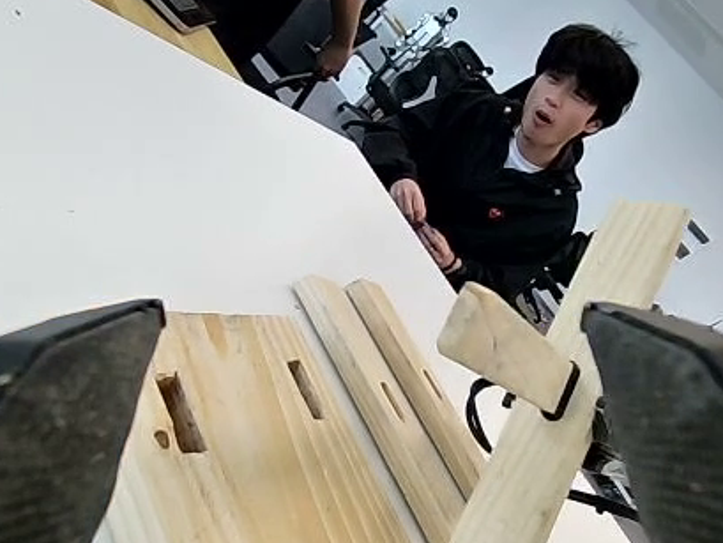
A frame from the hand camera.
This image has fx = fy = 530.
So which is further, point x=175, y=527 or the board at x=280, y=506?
The board at x=280, y=506.

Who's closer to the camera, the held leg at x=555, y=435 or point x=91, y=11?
The held leg at x=555, y=435.

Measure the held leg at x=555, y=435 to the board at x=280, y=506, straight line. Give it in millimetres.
131 millimeters.

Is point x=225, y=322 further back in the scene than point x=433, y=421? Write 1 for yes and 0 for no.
0

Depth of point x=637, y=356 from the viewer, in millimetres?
79 millimeters.

